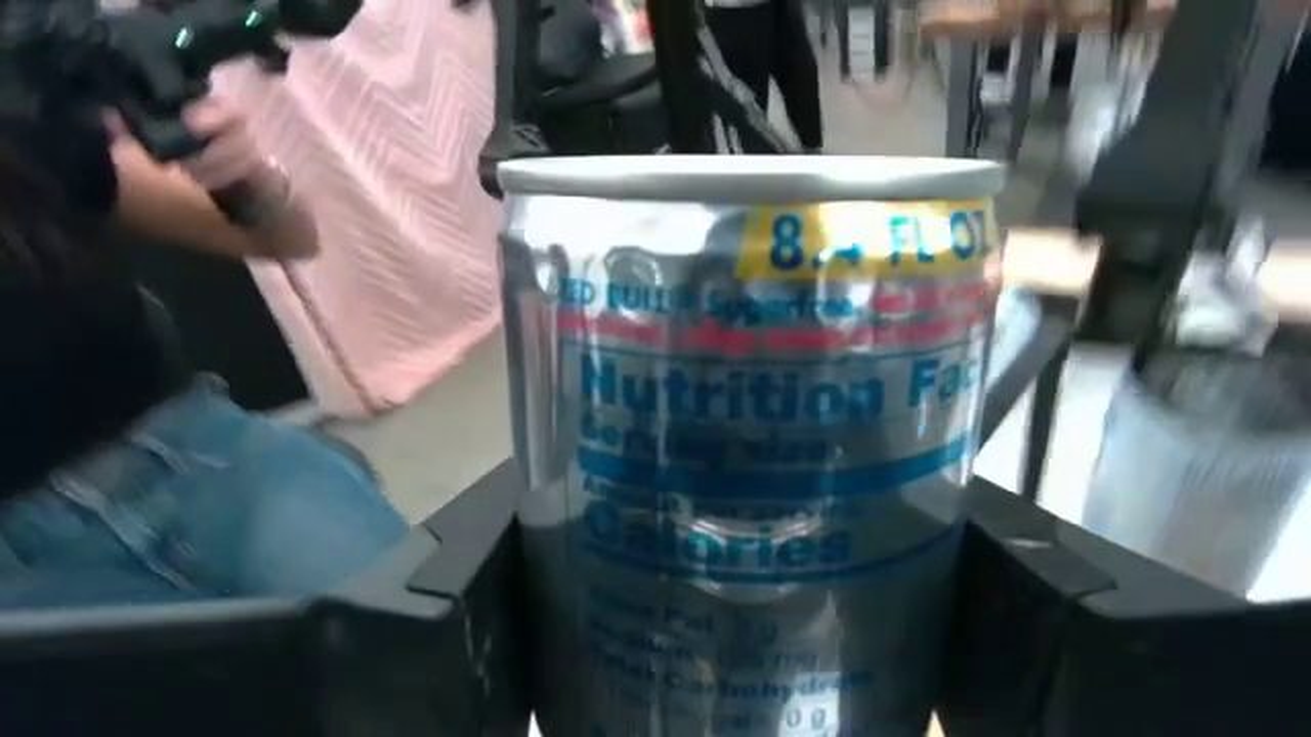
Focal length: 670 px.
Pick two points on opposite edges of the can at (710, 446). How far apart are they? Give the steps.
Physical size ≈ 4.9 cm
Endpoints: (519, 446), (974, 446)
Size in the image = 974 − 519 = 455 px
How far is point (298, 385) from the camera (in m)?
2.020
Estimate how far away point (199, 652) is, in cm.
3.6
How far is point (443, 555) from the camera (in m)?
0.067
